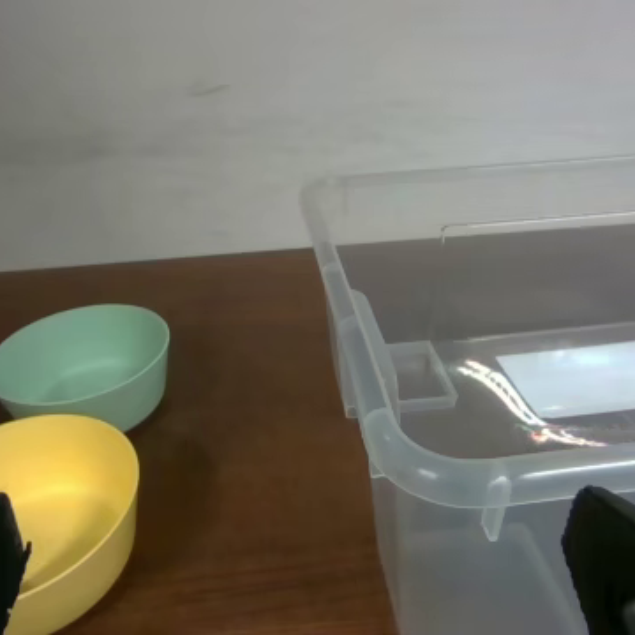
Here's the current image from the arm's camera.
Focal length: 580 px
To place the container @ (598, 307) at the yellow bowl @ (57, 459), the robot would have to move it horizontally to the left in the image.
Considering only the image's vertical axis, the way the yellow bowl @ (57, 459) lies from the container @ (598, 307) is down.
